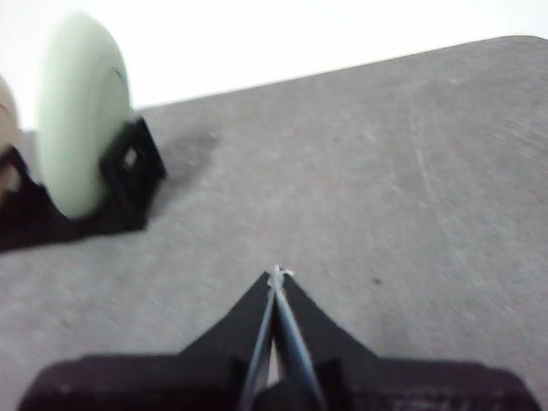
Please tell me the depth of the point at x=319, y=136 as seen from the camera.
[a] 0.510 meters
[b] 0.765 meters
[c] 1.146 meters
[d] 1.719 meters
[a]
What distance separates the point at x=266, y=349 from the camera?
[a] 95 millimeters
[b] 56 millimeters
[a]
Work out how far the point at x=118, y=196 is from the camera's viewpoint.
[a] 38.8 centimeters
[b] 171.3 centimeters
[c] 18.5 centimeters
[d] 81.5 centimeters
[a]
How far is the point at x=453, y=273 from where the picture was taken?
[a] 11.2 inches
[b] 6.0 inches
[a]
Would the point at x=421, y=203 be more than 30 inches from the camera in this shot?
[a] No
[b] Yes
[a]
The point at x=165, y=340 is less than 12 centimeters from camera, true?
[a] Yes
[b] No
[b]
